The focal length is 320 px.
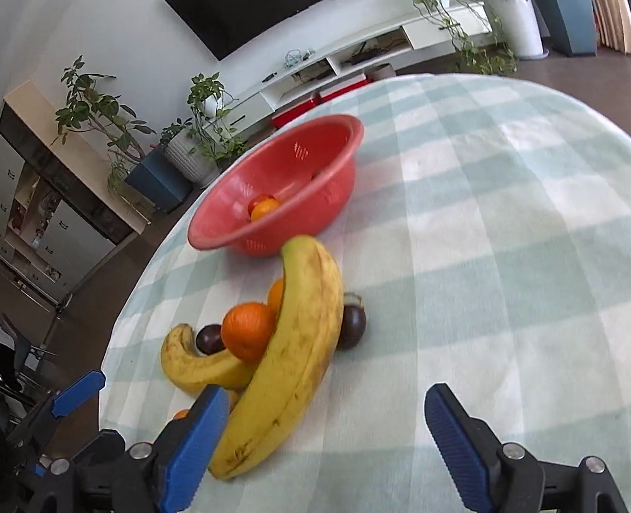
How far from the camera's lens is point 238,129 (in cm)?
204.5

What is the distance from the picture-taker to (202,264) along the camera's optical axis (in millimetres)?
369

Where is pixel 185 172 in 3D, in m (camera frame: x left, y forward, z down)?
(1.029, 2.306, -0.697)

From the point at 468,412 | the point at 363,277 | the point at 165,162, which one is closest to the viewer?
the point at 468,412

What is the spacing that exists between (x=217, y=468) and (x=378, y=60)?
80.50 inches

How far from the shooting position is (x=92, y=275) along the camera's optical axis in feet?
11.584

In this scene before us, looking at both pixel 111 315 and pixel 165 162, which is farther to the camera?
pixel 165 162

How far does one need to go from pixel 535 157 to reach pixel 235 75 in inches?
92.80

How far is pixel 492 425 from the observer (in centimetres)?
10.9

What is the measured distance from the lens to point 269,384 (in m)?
0.145

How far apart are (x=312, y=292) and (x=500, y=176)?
0.571 ft

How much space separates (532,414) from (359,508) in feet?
0.304

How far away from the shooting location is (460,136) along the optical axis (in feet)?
0.879

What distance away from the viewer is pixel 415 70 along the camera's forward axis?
180.3cm

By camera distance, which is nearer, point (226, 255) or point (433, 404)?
point (433, 404)

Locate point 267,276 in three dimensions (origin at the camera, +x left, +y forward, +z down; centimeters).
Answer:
(4.3, 27.7, 1.8)

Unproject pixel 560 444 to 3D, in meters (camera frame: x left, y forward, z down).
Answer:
(-0.106, 0.084, 0.075)

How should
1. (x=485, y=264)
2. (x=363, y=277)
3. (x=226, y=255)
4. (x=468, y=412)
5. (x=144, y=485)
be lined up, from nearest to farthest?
(x=144, y=485)
(x=468, y=412)
(x=485, y=264)
(x=363, y=277)
(x=226, y=255)

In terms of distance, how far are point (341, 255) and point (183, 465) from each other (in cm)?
19.3

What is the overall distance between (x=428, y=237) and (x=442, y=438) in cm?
14.8

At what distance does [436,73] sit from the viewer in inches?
64.24

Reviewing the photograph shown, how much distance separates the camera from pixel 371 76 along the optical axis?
1.847 metres

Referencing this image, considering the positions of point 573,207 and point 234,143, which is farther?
point 234,143
